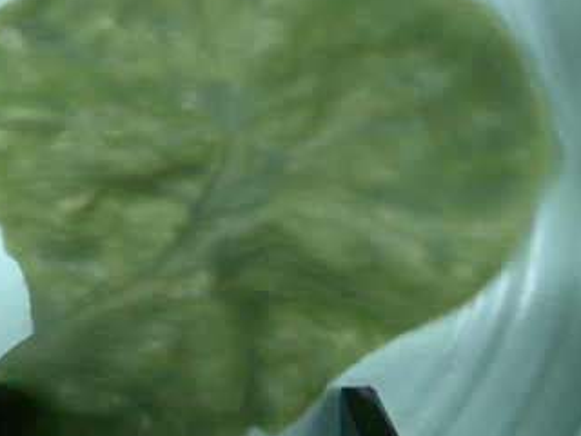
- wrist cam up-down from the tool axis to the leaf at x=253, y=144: 0.062 metres up
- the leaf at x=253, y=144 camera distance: 0.146 metres
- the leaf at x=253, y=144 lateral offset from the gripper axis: 0.019 metres right
